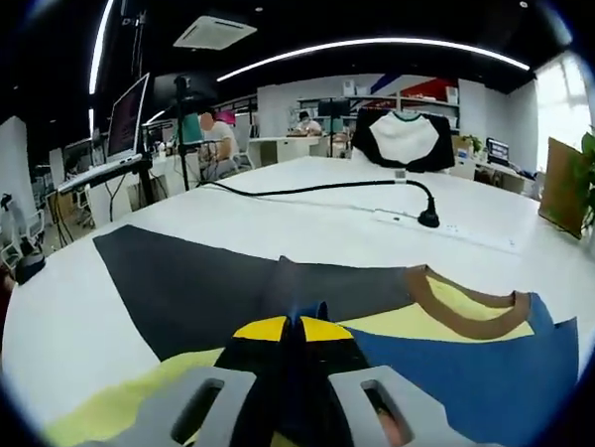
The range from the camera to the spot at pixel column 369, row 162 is 83.7 cm.
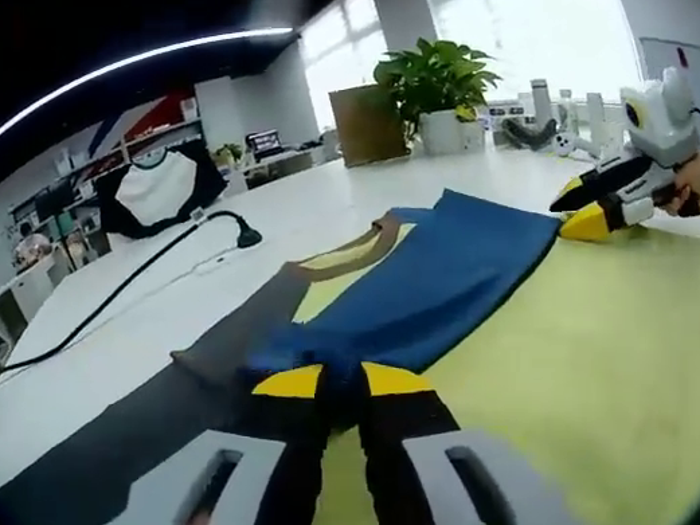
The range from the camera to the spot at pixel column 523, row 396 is 10.3 cm.
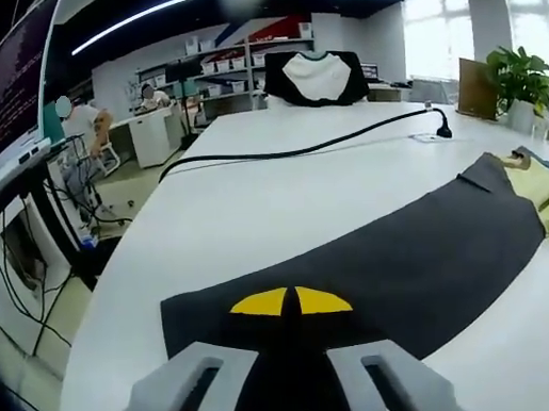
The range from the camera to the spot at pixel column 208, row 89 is 431.9 cm.
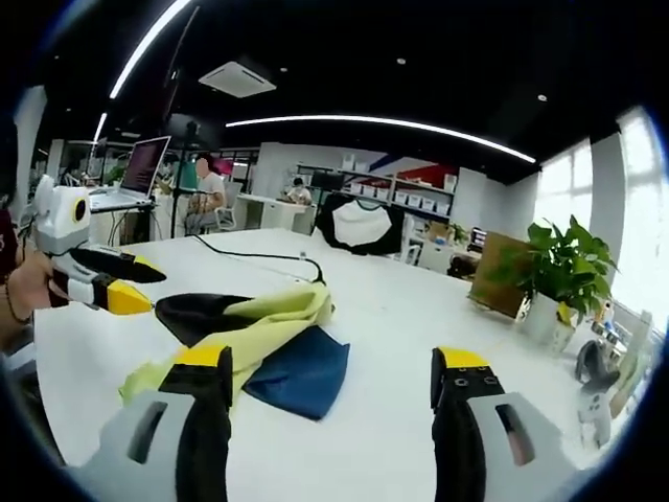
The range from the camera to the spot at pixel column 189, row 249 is 57.0 cm.
